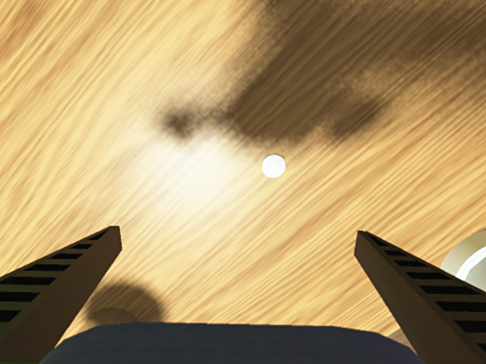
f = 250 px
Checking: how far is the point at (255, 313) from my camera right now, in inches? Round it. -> approx. 11 in
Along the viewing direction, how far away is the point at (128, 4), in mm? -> approx. 175 mm
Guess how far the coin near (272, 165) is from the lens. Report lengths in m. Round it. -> approx. 0.22 m
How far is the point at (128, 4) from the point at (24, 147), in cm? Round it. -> approx. 14 cm
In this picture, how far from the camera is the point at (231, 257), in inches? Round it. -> approx. 10 in
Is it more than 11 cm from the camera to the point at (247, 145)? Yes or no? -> yes
